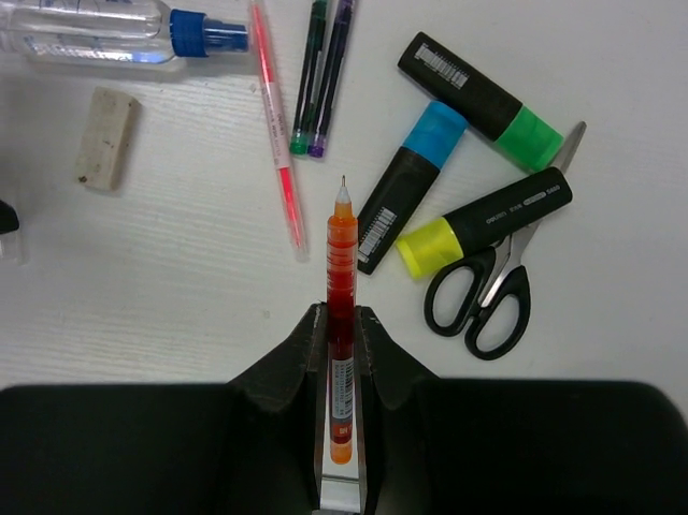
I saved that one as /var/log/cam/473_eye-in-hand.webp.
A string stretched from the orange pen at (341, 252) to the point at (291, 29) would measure 0.173 m.
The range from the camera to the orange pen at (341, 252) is 0.131 m.
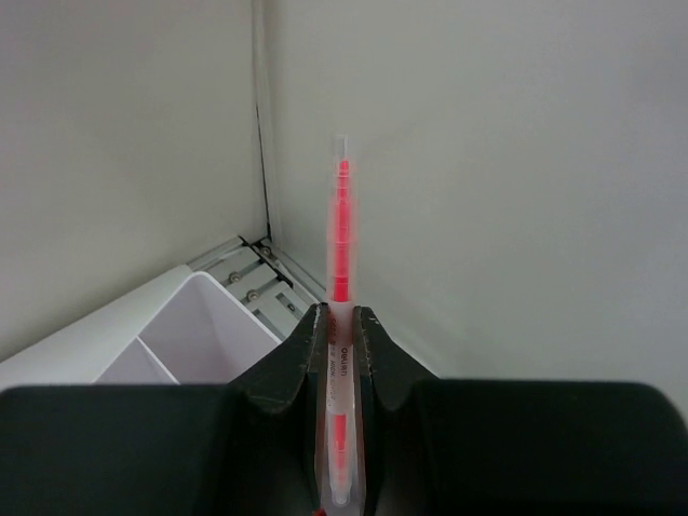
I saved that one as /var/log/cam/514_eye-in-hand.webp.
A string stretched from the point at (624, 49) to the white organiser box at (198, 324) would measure 0.269 m.
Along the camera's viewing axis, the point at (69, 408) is 0.033 m out.
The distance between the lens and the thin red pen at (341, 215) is 0.138 m.
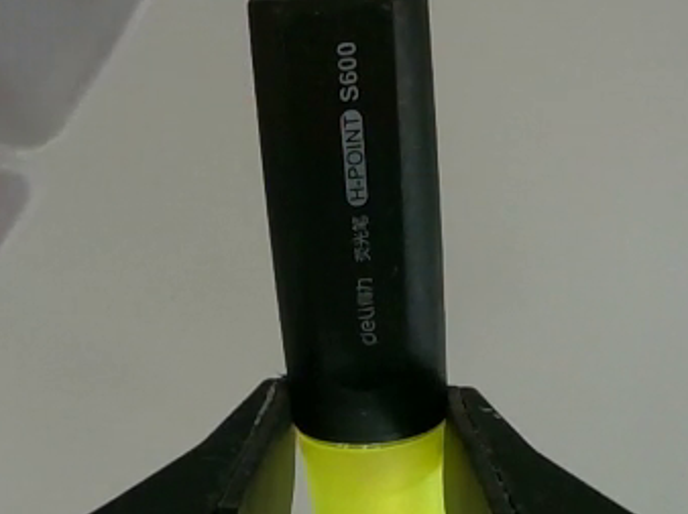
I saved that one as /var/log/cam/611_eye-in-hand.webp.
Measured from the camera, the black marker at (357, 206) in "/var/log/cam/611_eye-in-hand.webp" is 0.123 m away.
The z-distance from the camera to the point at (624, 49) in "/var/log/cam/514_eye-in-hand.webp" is 0.181 m.
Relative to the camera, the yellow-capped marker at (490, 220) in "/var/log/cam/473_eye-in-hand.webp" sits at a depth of 0.240 m.
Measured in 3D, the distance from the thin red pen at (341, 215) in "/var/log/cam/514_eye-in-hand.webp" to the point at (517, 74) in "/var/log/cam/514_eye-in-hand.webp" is 0.144 m.
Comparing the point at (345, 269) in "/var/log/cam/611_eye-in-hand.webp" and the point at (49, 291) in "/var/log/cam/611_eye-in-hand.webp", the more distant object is the point at (49, 291) in "/var/log/cam/611_eye-in-hand.webp".
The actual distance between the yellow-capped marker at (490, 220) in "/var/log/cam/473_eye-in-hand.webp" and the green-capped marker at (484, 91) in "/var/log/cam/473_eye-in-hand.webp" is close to 0.073 m.
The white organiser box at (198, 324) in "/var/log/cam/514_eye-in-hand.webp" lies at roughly 0.276 m from the camera.
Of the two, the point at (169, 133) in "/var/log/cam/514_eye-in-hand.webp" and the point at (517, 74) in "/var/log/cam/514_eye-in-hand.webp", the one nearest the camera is the point at (517, 74) in "/var/log/cam/514_eye-in-hand.webp".
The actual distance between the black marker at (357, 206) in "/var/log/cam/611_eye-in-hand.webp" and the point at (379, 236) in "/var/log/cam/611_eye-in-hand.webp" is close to 0.006 m.
